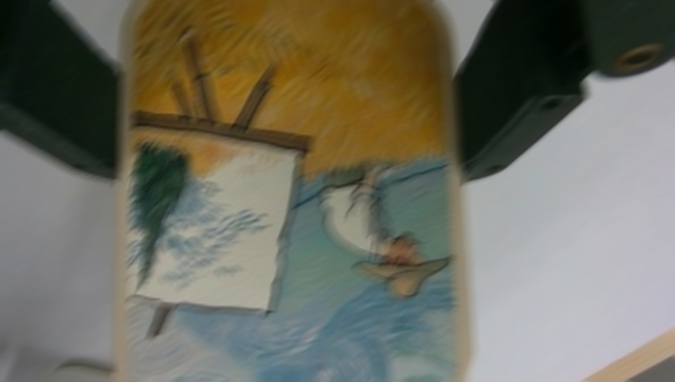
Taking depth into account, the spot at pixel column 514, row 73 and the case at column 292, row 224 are 5.0 centimeters apart.
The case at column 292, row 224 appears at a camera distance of 8.2 centimeters.
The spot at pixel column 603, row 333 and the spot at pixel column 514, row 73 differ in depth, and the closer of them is the spot at pixel column 514, row 73.
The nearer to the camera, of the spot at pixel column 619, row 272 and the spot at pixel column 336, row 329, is the spot at pixel column 336, row 329.
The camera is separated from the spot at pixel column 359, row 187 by 8.3 centimeters.
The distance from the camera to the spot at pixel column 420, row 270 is 8.3 centimeters.
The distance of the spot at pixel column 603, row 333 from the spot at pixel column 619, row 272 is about 7.2 centimeters.
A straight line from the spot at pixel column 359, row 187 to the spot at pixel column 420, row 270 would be 2.2 centimeters long.
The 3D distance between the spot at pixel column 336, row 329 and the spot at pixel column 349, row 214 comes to 2.5 centimeters.
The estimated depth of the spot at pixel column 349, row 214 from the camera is 8.3 centimeters.
